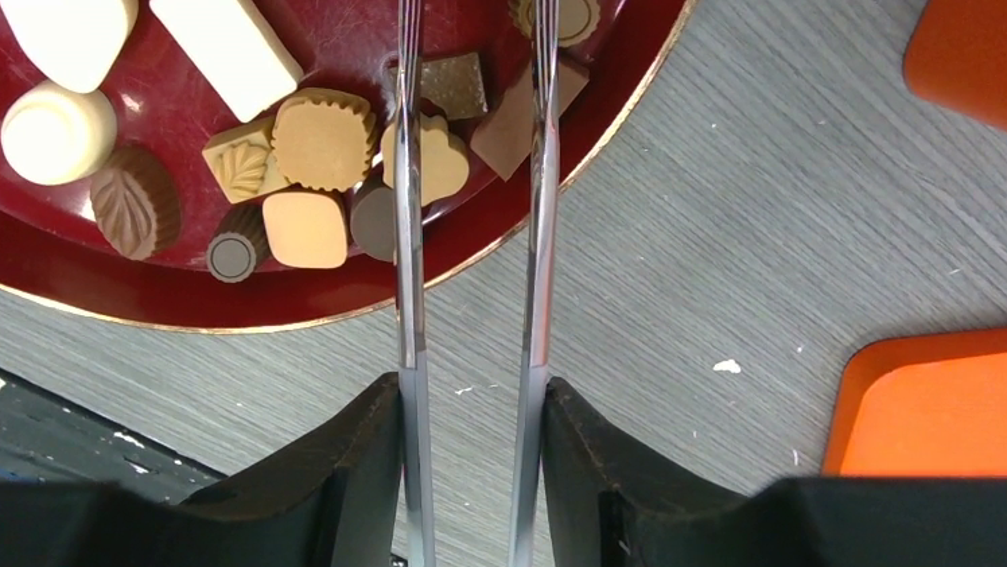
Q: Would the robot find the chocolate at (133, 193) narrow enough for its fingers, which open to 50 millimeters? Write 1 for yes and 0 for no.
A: 1
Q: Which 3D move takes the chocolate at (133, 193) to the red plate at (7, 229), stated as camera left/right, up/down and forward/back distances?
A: 55 millimeters left, 9 millimeters down, 18 millimeters forward
